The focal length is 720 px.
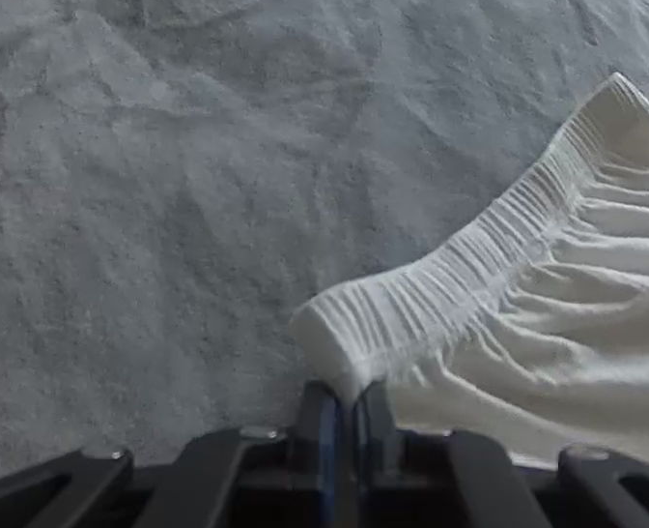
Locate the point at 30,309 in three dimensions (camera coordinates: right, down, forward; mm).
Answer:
(-72, 12, 166)

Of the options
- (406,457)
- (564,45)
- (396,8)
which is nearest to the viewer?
(406,457)

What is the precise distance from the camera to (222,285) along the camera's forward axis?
0.637 feet

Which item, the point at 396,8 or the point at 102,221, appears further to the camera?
the point at 396,8

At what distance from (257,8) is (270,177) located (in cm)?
8.0

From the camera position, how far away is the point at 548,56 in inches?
13.22

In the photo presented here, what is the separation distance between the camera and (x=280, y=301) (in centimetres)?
19.9

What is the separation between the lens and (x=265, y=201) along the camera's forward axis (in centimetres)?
21.5

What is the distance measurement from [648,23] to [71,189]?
0.39 m

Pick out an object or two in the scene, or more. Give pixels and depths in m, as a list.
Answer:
- bed (157, 12): 0.240 m

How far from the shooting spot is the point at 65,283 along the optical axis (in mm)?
173

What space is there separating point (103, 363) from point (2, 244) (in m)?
0.04

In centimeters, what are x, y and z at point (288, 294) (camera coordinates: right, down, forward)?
(-1.0, 0.9, 20.1)

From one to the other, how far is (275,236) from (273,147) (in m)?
0.04

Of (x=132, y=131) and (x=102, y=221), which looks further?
(x=132, y=131)

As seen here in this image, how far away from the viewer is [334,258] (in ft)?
0.70

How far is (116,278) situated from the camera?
18.1 cm

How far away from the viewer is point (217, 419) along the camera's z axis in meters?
0.17
